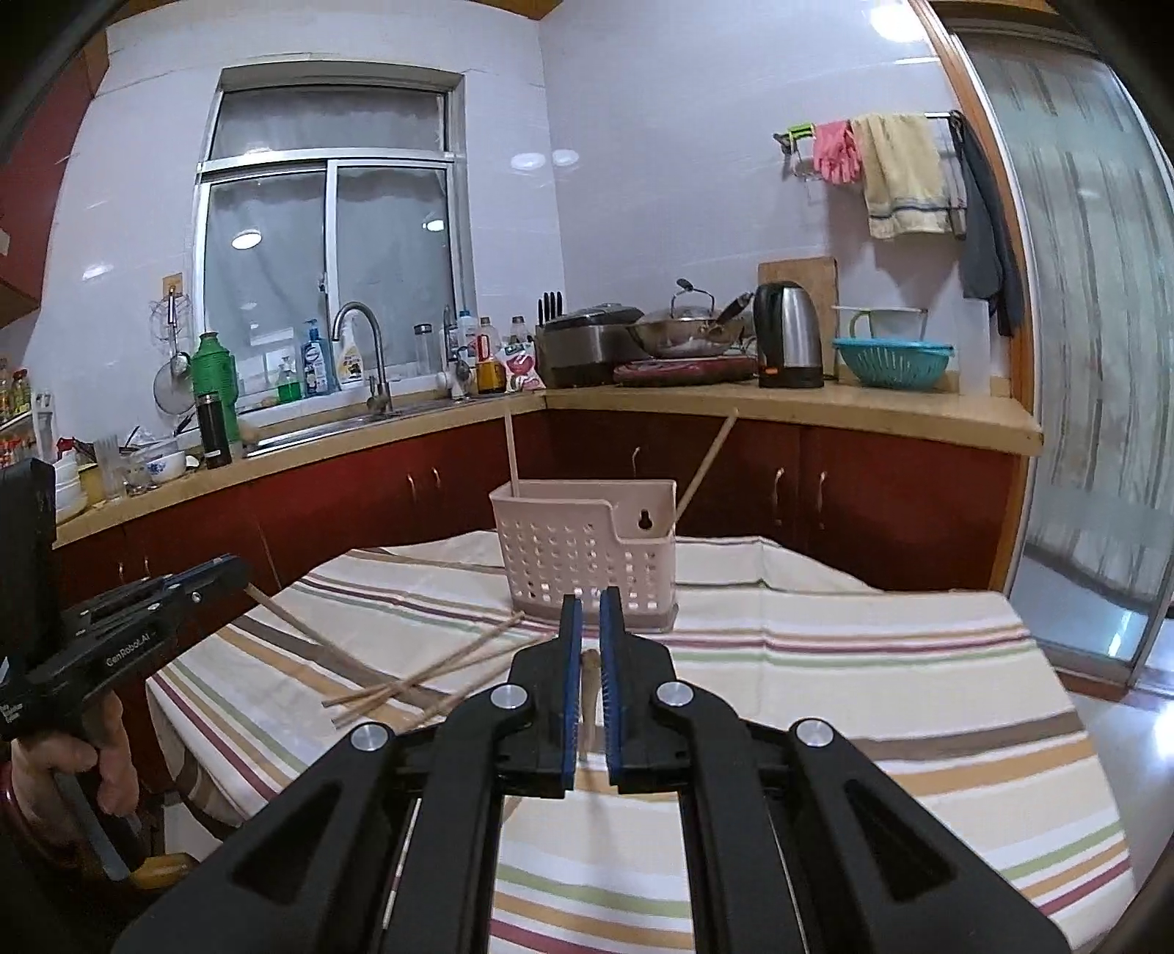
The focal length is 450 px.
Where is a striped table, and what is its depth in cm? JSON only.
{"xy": [881, 698], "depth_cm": 29.4}
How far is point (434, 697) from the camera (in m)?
0.37
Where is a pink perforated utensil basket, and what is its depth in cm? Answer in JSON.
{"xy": [588, 551], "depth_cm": 43.5}
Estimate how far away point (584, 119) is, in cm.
145.7
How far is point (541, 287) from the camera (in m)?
1.78
